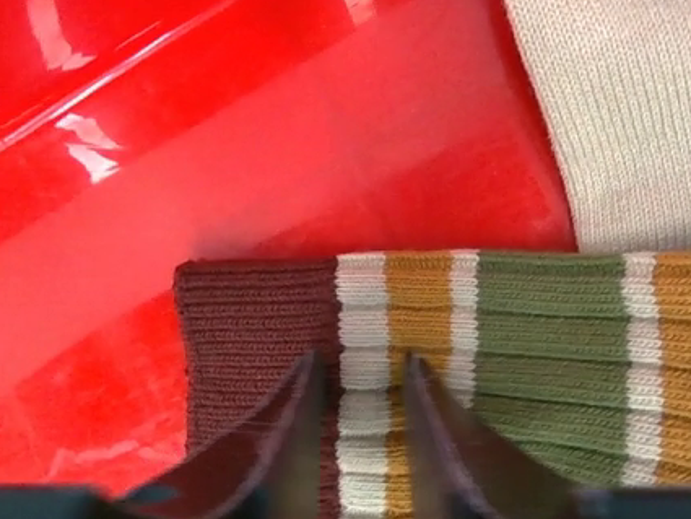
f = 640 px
Operator: what is the distance from camera to point (101,371) minus the distance to the striped sock at pixel (568,363)
[centimeters] Just the number.
Robot: 4.1
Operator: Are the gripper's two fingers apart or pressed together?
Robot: The two fingers are apart, with a gap between them.
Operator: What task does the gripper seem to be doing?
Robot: It seems to be reaching to pick up a striped knitted item.
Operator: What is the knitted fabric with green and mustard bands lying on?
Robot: a shiny red surface
Operator: If you stretched a string from the striped sock at pixel (568,363) straight to point (441,270), how long would it be in centimeters? Just the number.
Robot: 3.3
Operator: From where this photo was taken, how far away is point (132,329) in centimeters? Just the number.
Robot: 16.6
